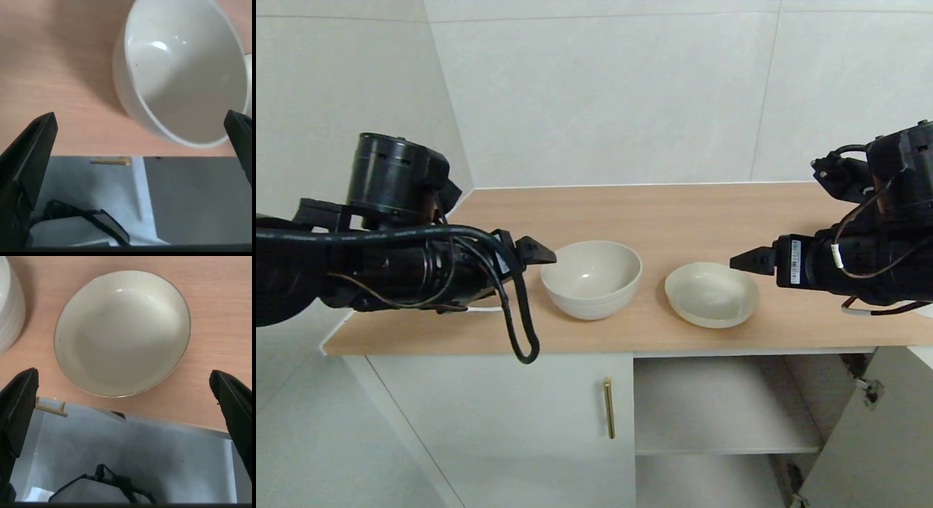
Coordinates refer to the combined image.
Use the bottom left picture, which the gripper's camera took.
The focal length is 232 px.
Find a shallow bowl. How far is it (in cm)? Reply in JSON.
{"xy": [124, 333], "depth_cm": 26.5}
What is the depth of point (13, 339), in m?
0.27
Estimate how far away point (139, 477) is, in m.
0.94
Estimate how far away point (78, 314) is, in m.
0.29
